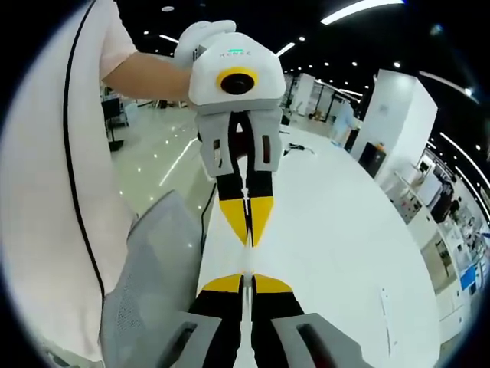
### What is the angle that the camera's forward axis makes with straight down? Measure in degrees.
Roughly 54°

